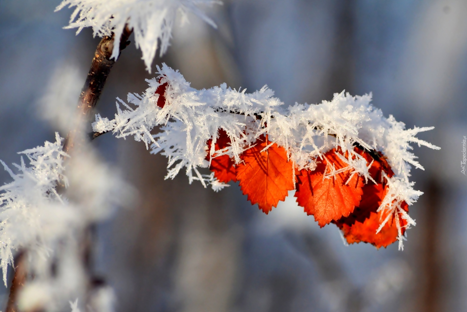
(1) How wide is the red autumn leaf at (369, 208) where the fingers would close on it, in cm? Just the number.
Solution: 3
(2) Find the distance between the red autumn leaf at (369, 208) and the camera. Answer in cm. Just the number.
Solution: 10
